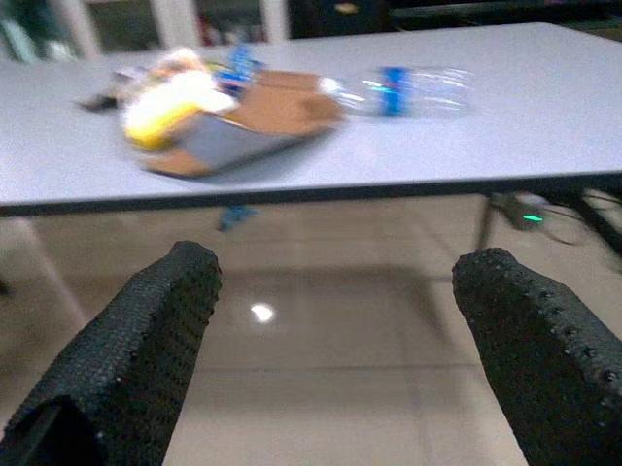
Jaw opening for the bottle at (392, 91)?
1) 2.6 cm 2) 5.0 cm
2)
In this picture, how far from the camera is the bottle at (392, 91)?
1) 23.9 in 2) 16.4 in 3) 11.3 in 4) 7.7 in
2)
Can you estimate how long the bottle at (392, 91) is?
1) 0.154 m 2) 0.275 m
1)
